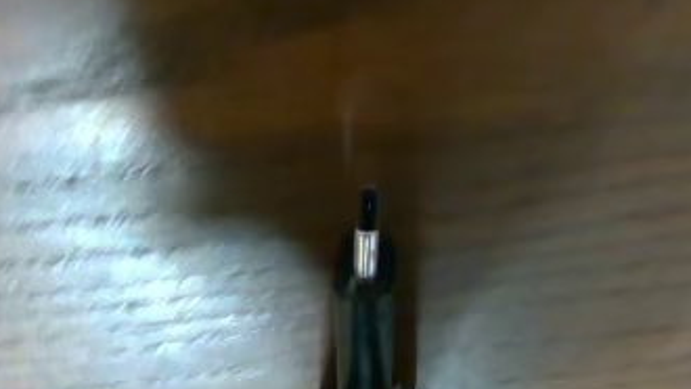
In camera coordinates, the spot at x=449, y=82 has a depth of 6.8 centimetres.
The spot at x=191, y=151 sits 7.2 centimetres from the camera.
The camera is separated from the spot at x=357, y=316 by 8.2 centimetres.
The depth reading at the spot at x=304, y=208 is 7.7 centimetres.
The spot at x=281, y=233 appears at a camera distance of 7.9 centimetres.
